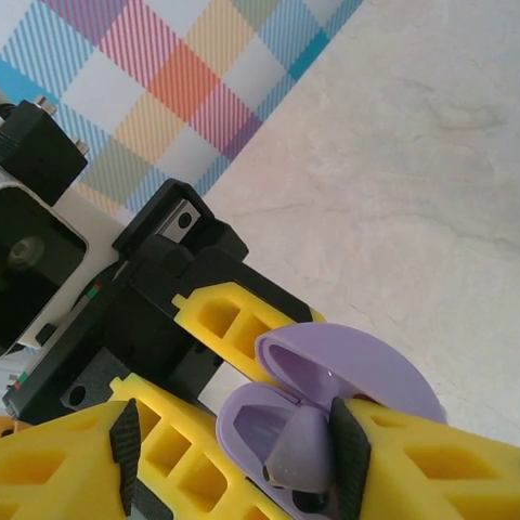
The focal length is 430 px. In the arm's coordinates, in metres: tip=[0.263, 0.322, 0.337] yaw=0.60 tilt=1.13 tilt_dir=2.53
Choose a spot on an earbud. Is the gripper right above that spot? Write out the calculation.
Earbud: at (302, 460)
Going straight down, the gripper lands at: (261, 429)
Offset right in the image ≈ 0.013 m
Offset up in the image ≈ -0.008 m
Image right, in the arm's axes = (cos(yaw), sin(yaw)) = (cos(0.60), sin(0.60)) = (0.825, 0.565)
Image up, in the arm's axes = (-sin(yaw), cos(yaw)) = (-0.565, 0.825)
Move = offset right × image right + offset up × image up = 0.013 × (0.825, 0.565) + (-0.008) × (-0.565, 0.825) = (0.015, 0.001) m
New position = tip + move = (0.263, 0.322) + (0.015, 0.001) = (0.278, 0.323) m
Length of the move = √(0.015² + 0.001²) = 0.015 m
Lined up (within 0.02 m)? 0.015 < 0.02, so yes
